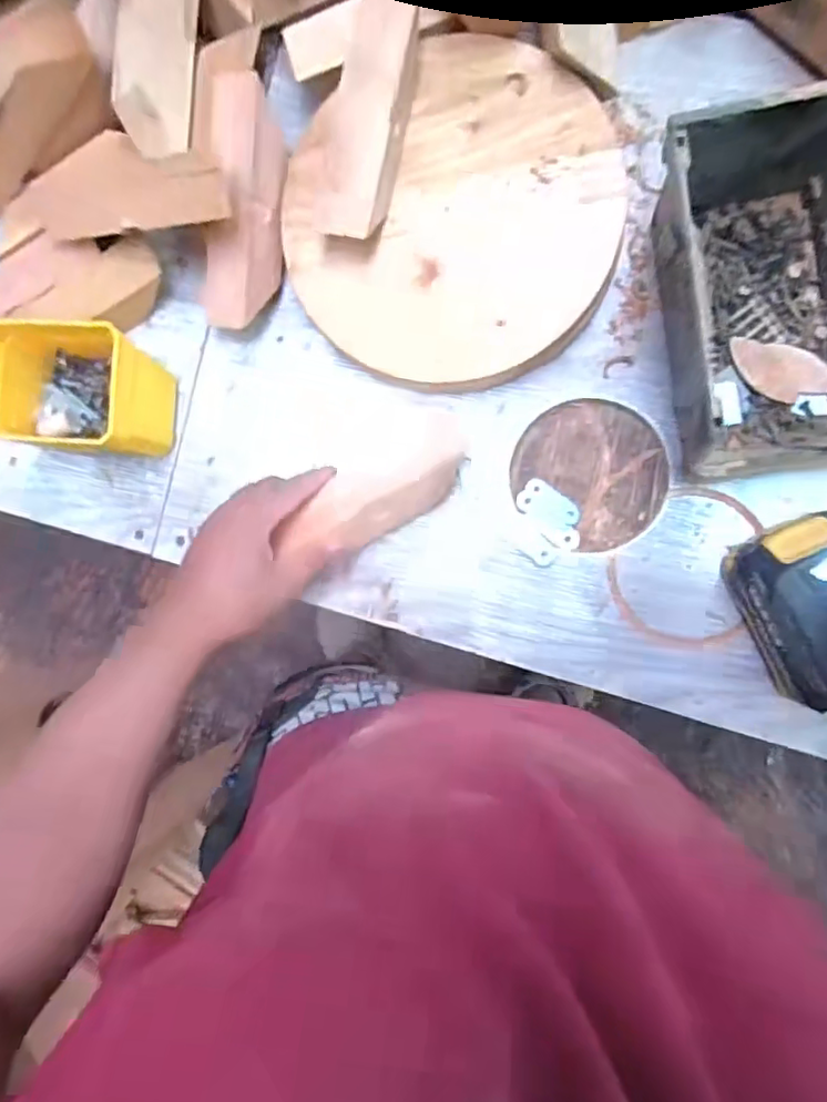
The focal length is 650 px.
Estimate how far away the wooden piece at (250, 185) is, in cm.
46.6
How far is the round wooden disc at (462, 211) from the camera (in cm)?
45.7
